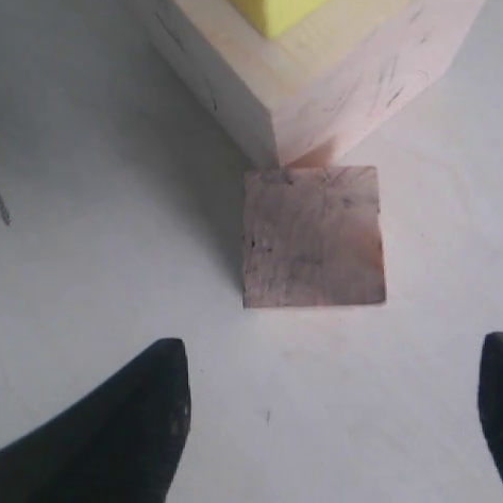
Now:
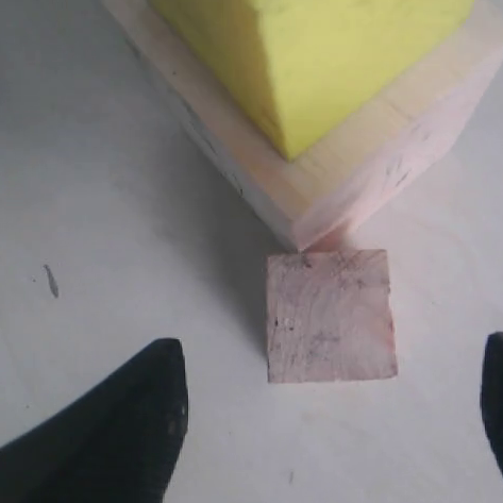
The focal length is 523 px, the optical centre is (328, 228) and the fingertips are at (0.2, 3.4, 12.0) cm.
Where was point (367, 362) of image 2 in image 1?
[353, 285]
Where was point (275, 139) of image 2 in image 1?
[253, 11]
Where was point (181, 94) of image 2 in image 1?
out of view
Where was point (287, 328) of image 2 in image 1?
[265, 249]
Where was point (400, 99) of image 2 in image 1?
out of view
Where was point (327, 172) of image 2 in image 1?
[313, 55]
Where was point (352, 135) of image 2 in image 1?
[343, 13]
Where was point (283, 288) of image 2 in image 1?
[261, 206]
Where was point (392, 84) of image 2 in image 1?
out of view
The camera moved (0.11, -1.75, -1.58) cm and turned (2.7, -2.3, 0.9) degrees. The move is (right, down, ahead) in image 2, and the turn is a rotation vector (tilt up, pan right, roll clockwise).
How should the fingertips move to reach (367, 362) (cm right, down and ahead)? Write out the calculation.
In image 1: (353, 285)
Lens distortion: small
Corrected for the turn = (353, 285) rotated by (-2.7, 2.3, -0.9) degrees = (375, 310)
Shift in y = 310 - 362 = -52 px
Pixels from centre = 310 - 228 = 82 px
Depth = (focal length · move down - pixels from centre · move ahead) / shift = (523 · (-1.75) - 82 · (-1.58)) / (-52) = (-915.25 - (-129.56)) / (-52) = -785.69 / (-52) = 15.1 cm
Right of the camera = (x - centre x) · depth / focal length = (367 - 328) · 15.1 / 523 = 1.1 cm
Down from the camera = (y - centre y) · depth / focal length = (362 - 228) · 15.1 / 523 = 3.9 cm
Offset = (right, down, depth) - fingertips = (1.1, 3.9, 15.1) - (0.2, 3.4, 12.0) = (0.9, 0.5, 3.1) cm
If I closed now, would that point be between the fingertips? no
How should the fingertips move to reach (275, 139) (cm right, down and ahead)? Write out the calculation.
In image 1: (253, 11)
Lens distortion: small
Corrected for the turn = (253, 11) rotated by (-2.7, 2.3, -0.9) degrees = (272, 41)
Shift in y = 41 - 139 = -98 px
Pixels from centre = 41 - 228 = -187 px
Depth = (focal length · move down - pixels from centre · move ahead) / shift = (523 · (-1.75) - (-187) · (-1.58)) / (-98) = (-915.25 - 295.46) / (-98) = -1210.71 / (-98) = 12.4 cm
Right of the camera = (x - centre x) · depth / focal length = (275 - 328) · 12.4 / 523 = -1.3 cm
Down from the camera = (y - centre y) · depth / focal length = (139 - 228) · 12.4 / 523 = -2.1 cm
Offset = (right, down, depth) - fingertips = (-1.3, -2.1, 12.4) - (0.2, 3.4, 12.0) = (-1.5, -5.5, 0.4) cm
If I closed now, would that point be between the fingertips? no
